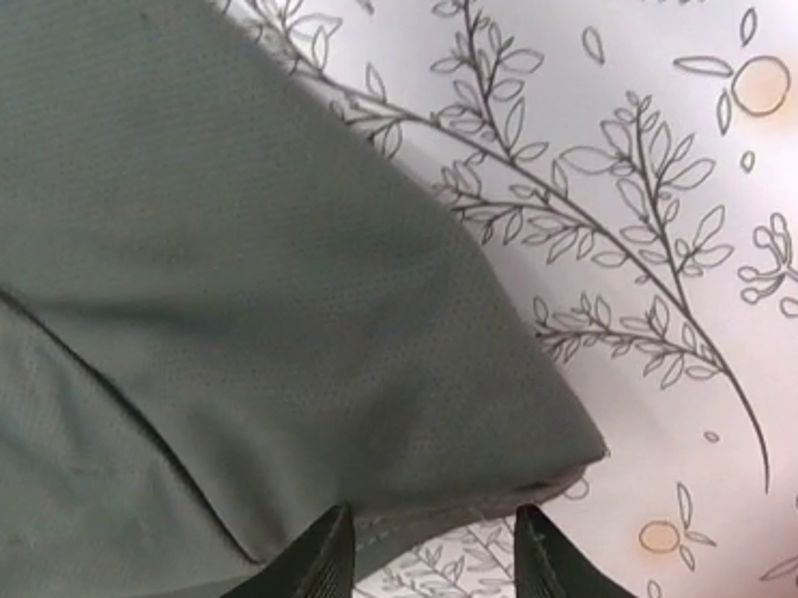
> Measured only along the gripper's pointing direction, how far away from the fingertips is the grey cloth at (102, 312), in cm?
3.3 cm
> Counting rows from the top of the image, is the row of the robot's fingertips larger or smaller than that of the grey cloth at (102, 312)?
larger
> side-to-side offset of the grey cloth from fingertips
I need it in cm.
left 6.1 cm
